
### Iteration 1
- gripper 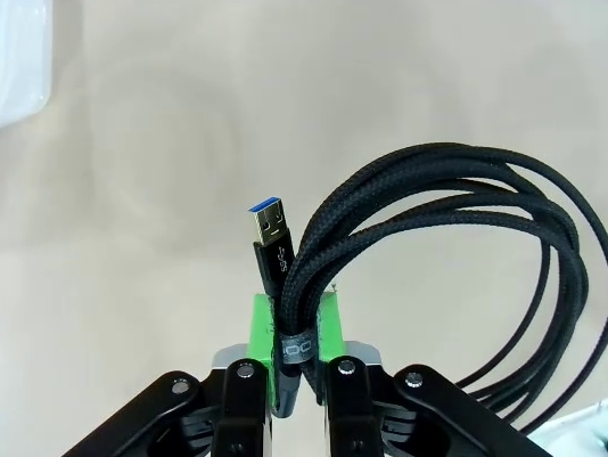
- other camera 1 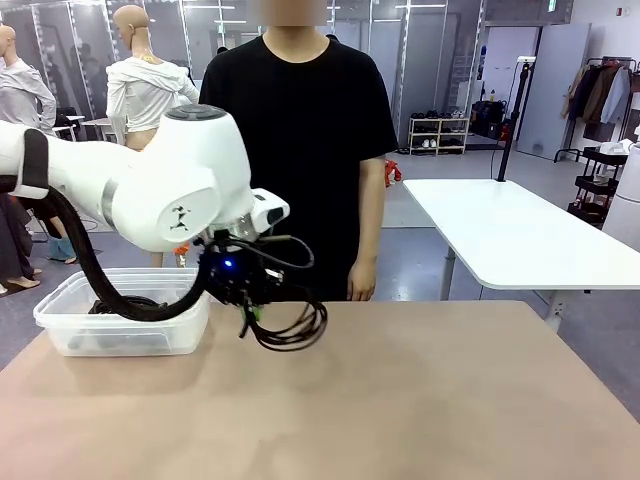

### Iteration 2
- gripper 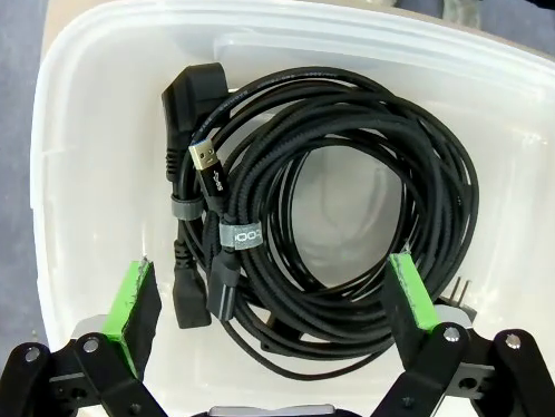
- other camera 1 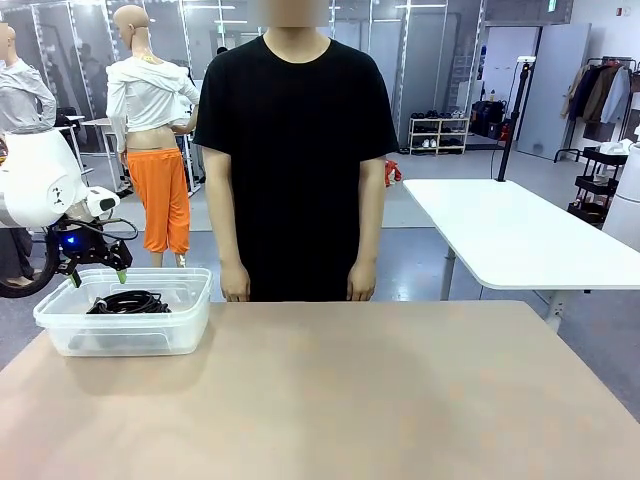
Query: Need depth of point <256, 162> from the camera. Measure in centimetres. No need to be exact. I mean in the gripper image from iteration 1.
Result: 31 cm
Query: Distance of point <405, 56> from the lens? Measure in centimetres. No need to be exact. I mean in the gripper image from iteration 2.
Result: 17 cm
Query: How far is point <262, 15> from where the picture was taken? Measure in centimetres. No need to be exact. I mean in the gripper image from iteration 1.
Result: 30 cm
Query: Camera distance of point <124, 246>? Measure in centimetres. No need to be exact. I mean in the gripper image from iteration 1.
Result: 31 cm
